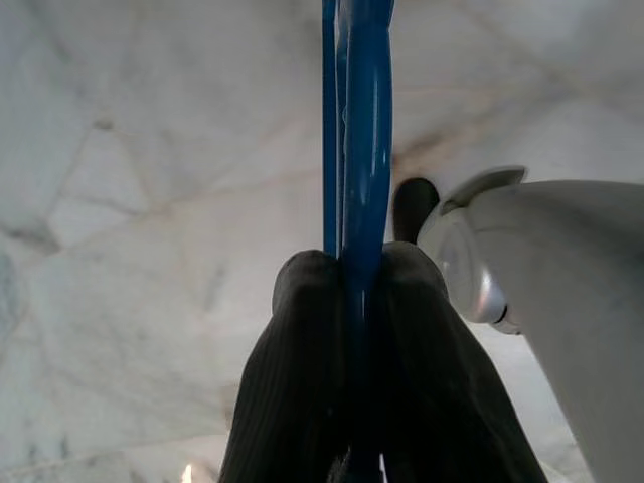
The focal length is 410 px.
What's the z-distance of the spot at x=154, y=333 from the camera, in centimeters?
approx. 69.9 cm
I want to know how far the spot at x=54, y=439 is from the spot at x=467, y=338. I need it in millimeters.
approx. 967 mm
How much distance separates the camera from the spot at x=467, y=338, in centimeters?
approx. 6.6 cm
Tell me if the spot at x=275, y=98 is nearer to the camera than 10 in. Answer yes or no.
no
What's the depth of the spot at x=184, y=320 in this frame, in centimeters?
approx. 68.8 cm
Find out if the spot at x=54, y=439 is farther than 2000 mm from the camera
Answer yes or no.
no
